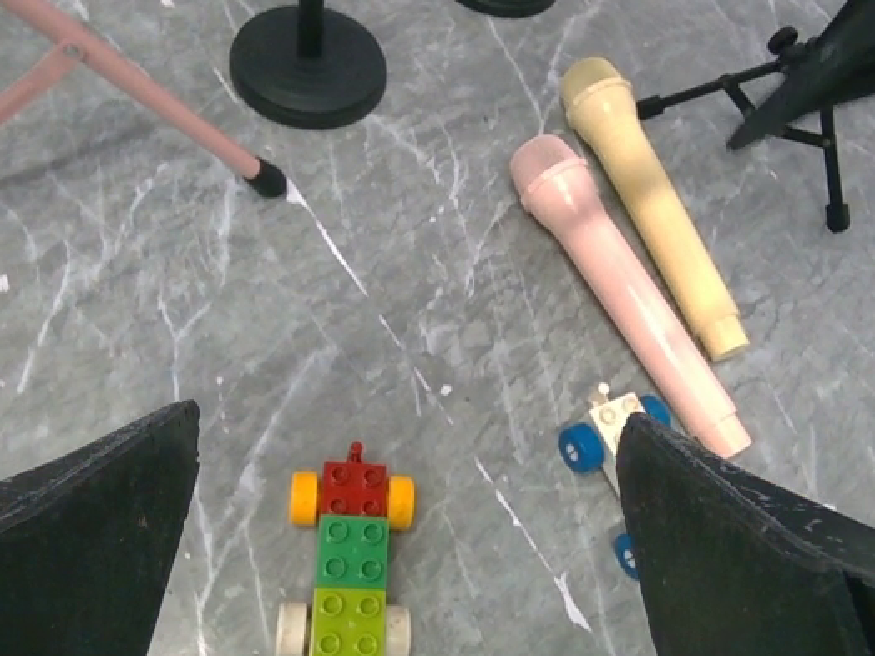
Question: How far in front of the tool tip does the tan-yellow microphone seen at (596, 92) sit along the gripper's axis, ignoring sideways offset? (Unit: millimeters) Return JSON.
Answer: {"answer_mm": 370}

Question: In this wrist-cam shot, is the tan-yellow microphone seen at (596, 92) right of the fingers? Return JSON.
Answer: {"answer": true}

